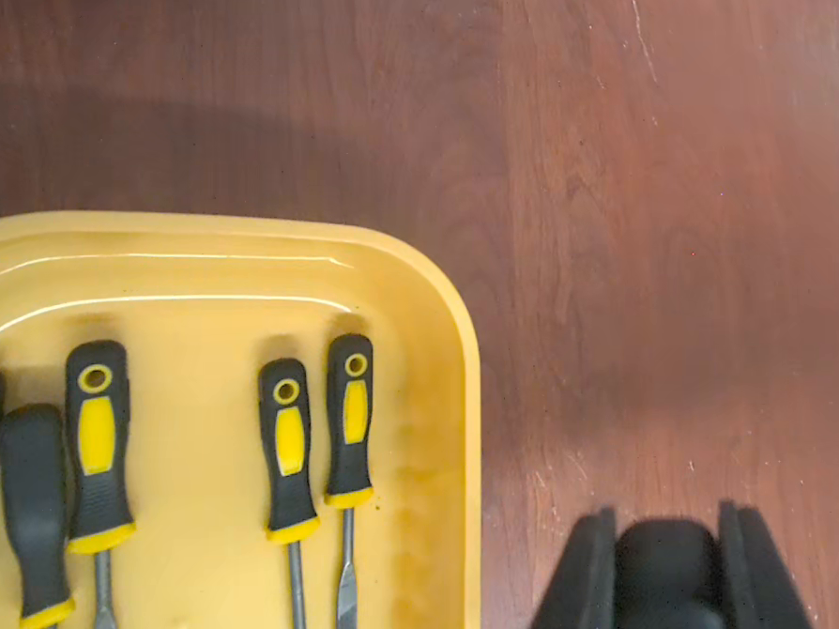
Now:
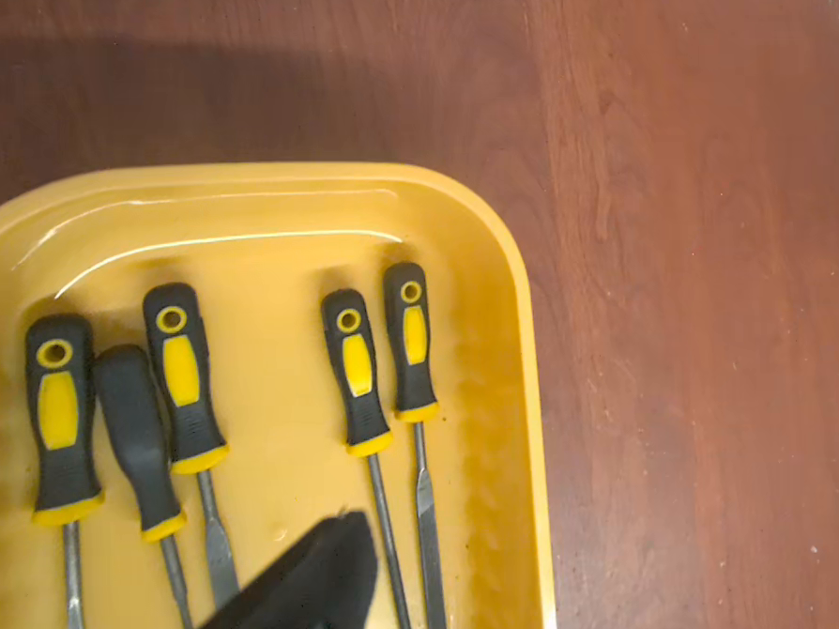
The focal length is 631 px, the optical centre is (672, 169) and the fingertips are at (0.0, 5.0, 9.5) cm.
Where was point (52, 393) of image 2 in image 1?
out of view
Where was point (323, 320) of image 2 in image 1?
[259, 390]
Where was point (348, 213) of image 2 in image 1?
[300, 279]
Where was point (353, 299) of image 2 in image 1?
[293, 369]
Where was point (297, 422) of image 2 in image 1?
[215, 501]
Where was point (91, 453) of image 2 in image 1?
out of view
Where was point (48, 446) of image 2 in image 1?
out of view
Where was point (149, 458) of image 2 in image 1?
[44, 533]
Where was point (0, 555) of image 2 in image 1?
out of view
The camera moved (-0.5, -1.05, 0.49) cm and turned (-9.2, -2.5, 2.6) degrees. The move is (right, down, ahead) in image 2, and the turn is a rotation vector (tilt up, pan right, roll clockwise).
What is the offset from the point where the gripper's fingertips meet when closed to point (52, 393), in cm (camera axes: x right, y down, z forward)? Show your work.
In image 1: out of view, so can't triangulate
Estimated depth ≈ 20.0 cm
Right of the camera ≈ -19.8 cm
Down from the camera ≈ 6.7 cm
From the fingertips = (right, down, depth) - fingertips = (-19.8, 6.7, 20.0) - (0.0, 5.0, 9.5) = (-19.8, 1.7, 10.5) cm
Between the fingers? no
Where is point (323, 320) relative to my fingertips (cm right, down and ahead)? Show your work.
In image 1: (259, 390)
Lens distortion: small, but non-square pixels can throw off triangulation
Estimated depth ≈ 25.2 cm
Right of the camera ≈ -14.0 cm
Down from the camera ≈ 5.7 cm
From the fingertips = (right, down, depth) - fingertips = (-14.0, 5.7, 25.2) - (0.0, 5.0, 9.5) = (-14.0, 0.7, 15.7) cm
Between the fingers? no
